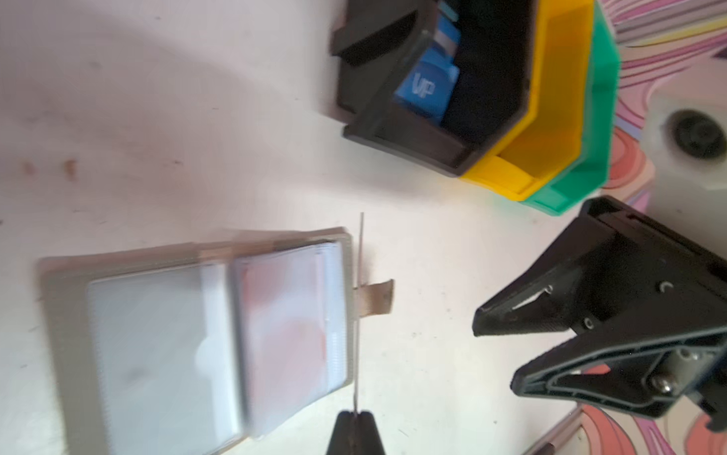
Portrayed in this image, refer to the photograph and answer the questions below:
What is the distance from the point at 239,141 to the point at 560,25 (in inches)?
13.17

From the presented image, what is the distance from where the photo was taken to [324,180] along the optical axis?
21.8 cm

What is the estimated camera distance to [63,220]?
130mm

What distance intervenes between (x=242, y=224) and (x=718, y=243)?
0.222 meters

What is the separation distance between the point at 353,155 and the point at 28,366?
192 millimetres

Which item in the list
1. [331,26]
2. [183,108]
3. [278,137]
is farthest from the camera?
[331,26]

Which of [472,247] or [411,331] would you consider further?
[472,247]

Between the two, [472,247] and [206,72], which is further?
[472,247]

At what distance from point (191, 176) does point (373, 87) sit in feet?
0.344

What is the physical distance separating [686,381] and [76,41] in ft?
0.936

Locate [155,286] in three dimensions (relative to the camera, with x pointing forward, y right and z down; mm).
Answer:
(151, -97, 26)

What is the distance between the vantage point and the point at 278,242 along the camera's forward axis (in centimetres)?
19.7

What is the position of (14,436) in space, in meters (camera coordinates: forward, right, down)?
(0.121, -0.136, 0.076)

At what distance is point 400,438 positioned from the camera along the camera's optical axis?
288 mm

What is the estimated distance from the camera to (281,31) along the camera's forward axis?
192mm

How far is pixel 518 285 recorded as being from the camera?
0.165 metres

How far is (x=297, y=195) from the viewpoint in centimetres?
20.4

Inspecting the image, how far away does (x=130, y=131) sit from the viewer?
0.145m

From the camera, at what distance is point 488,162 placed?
276 mm

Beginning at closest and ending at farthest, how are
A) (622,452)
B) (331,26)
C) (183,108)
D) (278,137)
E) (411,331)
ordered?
1. (183,108)
2. (278,137)
3. (331,26)
4. (411,331)
5. (622,452)

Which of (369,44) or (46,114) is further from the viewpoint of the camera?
(369,44)

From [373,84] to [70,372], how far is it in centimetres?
19.1

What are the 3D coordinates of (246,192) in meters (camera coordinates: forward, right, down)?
(0.182, -0.064, -0.018)
